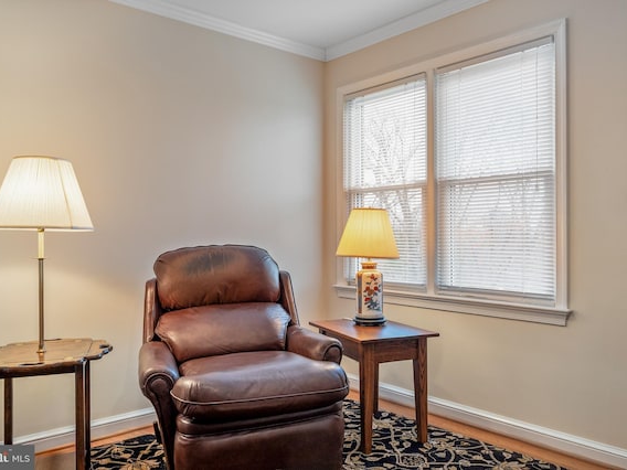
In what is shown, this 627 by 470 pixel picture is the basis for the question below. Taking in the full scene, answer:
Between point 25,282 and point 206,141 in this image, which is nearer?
point 25,282

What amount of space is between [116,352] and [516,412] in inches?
91.2

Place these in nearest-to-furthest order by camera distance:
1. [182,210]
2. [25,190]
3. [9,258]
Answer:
[25,190] → [9,258] → [182,210]

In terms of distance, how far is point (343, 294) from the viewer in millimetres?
3767

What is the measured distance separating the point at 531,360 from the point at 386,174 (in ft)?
5.01

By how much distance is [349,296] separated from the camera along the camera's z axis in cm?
372

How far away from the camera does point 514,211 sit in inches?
110

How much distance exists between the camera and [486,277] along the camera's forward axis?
9.62 feet

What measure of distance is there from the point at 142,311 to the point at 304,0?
2.14 metres

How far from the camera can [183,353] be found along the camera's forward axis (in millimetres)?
2452

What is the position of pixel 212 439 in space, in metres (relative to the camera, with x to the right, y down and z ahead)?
(-0.40, 0.82, 1.97)

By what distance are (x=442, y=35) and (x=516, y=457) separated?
2.46 metres

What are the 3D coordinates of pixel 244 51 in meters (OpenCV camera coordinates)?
(-0.48, -1.28, 3.45)

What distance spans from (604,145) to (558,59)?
20.5 inches

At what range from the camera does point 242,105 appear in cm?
344

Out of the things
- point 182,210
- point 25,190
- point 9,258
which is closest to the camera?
point 25,190

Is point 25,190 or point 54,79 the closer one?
point 25,190

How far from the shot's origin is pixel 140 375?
2046 millimetres

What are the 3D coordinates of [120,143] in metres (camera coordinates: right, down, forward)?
(-1.13, -0.54, 2.90)

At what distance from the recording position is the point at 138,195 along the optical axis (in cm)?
297

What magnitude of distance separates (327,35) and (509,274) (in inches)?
82.9

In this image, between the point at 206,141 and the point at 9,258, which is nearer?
the point at 9,258

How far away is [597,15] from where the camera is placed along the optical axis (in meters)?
2.43
